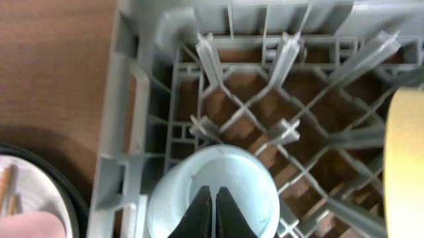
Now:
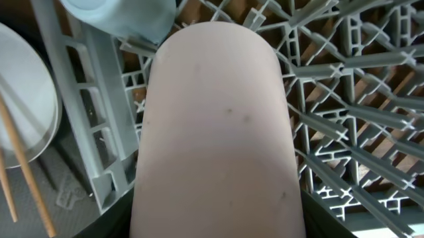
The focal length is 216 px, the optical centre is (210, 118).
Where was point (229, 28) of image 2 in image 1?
moved
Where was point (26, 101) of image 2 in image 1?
out of view
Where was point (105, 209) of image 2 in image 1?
on the gripper
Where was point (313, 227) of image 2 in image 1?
on the gripper
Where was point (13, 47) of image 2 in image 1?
[52, 194]
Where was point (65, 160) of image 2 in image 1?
out of view
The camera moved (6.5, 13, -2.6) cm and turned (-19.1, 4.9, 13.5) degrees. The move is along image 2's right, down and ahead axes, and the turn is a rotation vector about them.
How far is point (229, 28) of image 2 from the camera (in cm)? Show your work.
Match in image 1: it moved, so can't triangulate
Estimated depth ≈ 8.5 cm
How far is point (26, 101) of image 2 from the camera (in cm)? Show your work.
Match in image 1: out of view, so can't triangulate
Estimated depth ≈ 27.5 cm
